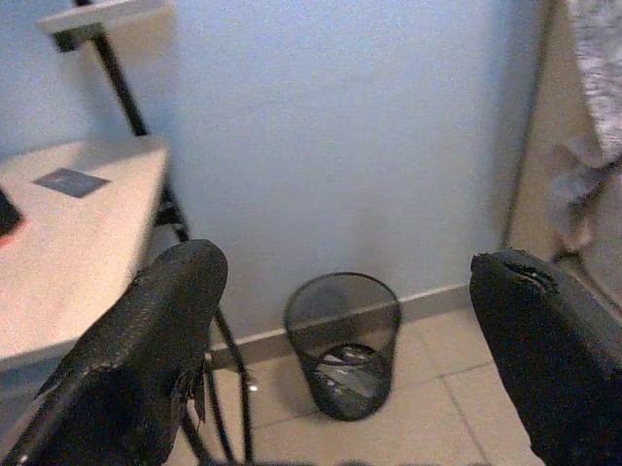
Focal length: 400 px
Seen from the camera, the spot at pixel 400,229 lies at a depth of 35.2 in.
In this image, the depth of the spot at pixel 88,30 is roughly 17.7 in.
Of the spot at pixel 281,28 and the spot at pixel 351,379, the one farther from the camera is the spot at pixel 351,379.
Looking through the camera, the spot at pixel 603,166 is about 24.5 in away.
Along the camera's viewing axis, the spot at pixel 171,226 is 27.7 in out.
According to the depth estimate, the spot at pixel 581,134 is 24.3 in from the camera.
